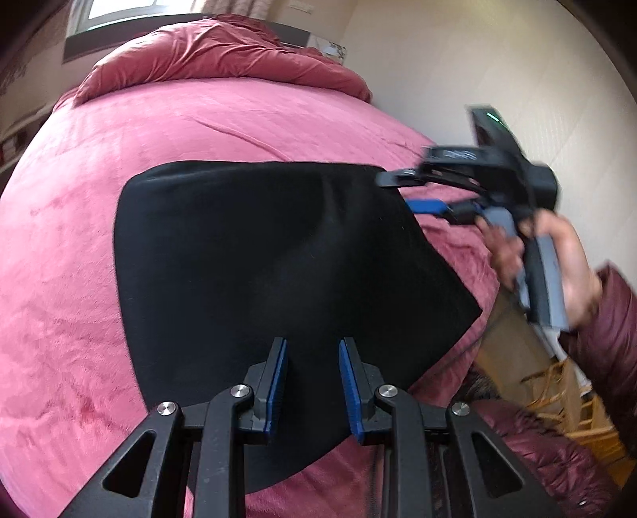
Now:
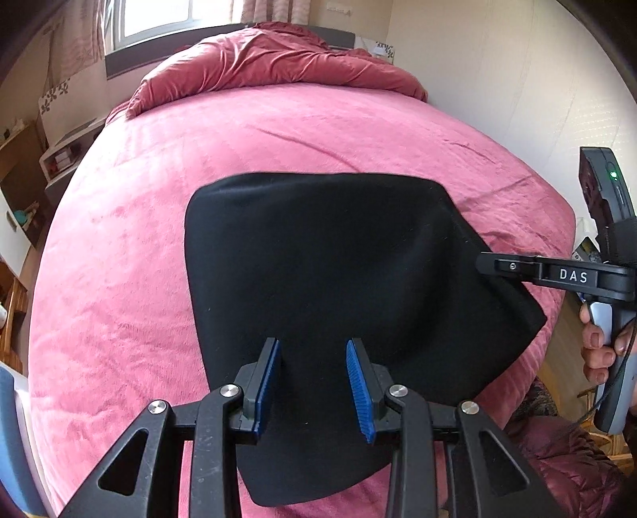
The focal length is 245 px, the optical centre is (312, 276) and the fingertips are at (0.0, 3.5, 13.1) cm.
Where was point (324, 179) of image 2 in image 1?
[255, 166]
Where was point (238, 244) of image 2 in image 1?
[167, 233]
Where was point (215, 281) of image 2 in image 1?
[143, 270]
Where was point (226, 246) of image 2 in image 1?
[156, 236]
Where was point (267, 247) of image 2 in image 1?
[195, 237]
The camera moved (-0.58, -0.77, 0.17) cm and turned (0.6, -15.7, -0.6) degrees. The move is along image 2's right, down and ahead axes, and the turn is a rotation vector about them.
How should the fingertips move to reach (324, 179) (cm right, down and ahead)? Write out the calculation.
In image 1: (255, 166)
Lens distortion: small
Corrected for the turn = (255, 166) rotated by (-0.6, 15.7, 0.6) degrees = (324, 171)
Parallax in y = 171 − 179 = -8 px, too small to triangulate
Depth ≈ 21.7 cm
Right of the camera ≈ 1.1 cm
Down from the camera ≈ -9.1 cm
Offset = (right, down, depth) − fingertips = (1.1, -9.1, 21.7) − (0.0, 3.5, 13.1) = (1.1, -12.6, 8.6) cm
Between the fingers? no
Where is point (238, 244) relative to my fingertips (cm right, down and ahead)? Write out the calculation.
In image 1: (167, 233)
Lens distortion: too large to triangulate
Depth ≈ 18.4 cm
Right of the camera ≈ -5.8 cm
Down from the camera ≈ -2.5 cm
Offset = (right, down, depth) − fingertips = (-5.8, -2.5, 18.4) − (0.0, 3.5, 13.1) = (-5.8, -6.0, 5.3) cm
Between the fingers? no
